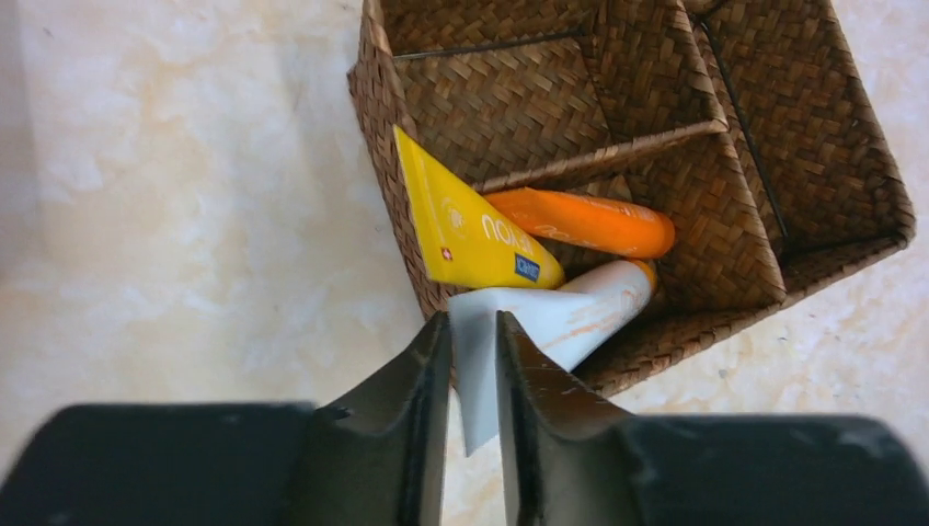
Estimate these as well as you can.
From the fingertips, the distance to the wicker basket at (617,99) comes to 20 cm.
The jaws are nearer to one of the white toothpaste tube at (572,317) and the adjacent yellow tube at (482,254), namely the adjacent yellow tube.
